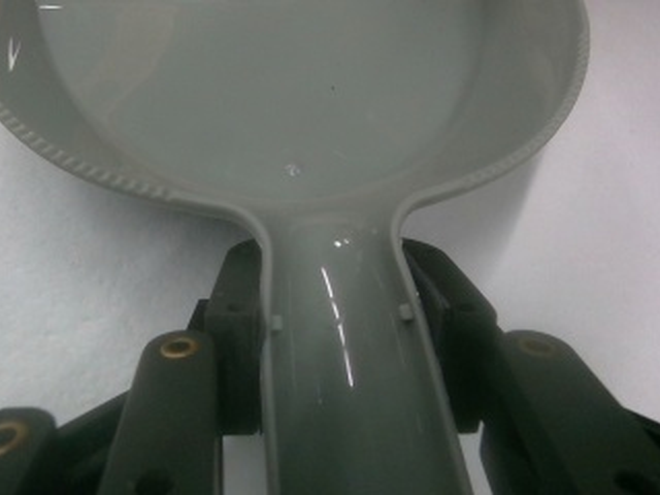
The point at [425, 122] is how far from the camera in m? Approx. 0.141 m.
Does the point at [42, 361] sit beyond the 0.047 m mark from the camera? Write 1 for yes and 0 for no. 1
Compute the norm of the vector from the point at [149, 229] to the point at [75, 343]. Answer in m. Approx. 0.036 m.
Under 0.059 m from the camera, the point at [364, 85]? Write 1 for yes and 0 for no. 0
Give me the depth of the point at [75, 343]. Answer in m. Approx. 0.110 m.
Which is the far one, the point at [304, 48] or the point at [465, 364]? The point at [304, 48].
Straight-line distance, the point at [465, 364] to the point at [364, 85] in m? Approx. 0.102 m.
